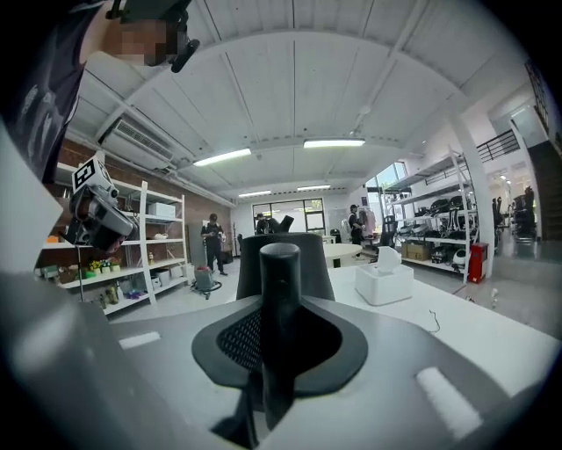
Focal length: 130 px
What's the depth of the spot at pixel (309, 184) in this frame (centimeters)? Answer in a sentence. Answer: The camera is separated from the spot at pixel (309, 184) by 469.3 centimeters.
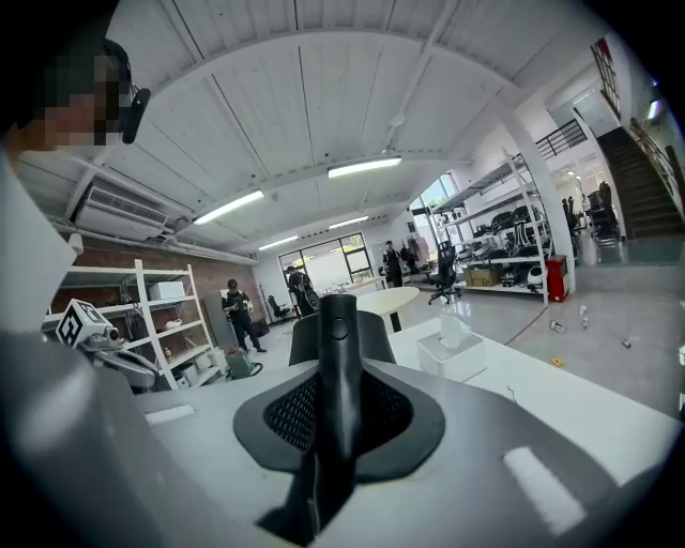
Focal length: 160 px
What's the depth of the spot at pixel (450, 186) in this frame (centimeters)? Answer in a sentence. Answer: The camera is separated from the spot at pixel (450, 186) by 553.5 centimeters.
